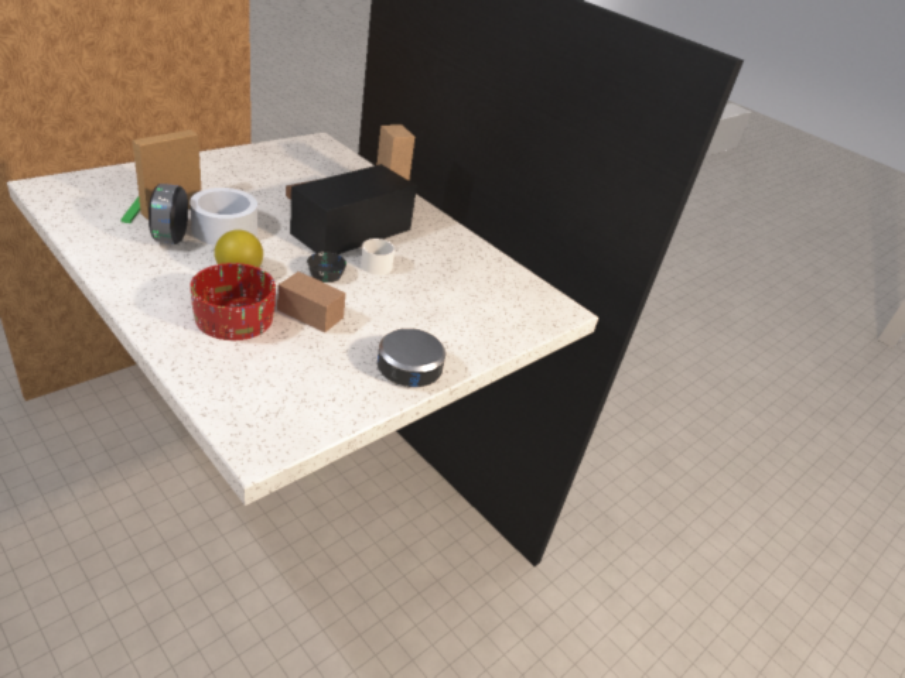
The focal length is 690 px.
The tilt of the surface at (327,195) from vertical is 90 deg.
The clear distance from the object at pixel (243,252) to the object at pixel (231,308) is 2.1 cm.
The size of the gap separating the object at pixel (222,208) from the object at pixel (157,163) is 3.4 cm.
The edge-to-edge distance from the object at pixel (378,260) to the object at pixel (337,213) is 3.2 cm.
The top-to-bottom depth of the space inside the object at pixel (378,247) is 3.0 cm.
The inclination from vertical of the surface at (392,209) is 0 deg.
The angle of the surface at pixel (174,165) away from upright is 0 deg.
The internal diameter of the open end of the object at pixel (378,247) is 4.6 cm.
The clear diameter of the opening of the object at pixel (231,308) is 9.7 cm.
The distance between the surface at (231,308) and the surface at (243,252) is 13.1 cm.
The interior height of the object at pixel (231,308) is 5.0 cm.
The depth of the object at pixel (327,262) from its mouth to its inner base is 1.8 cm.
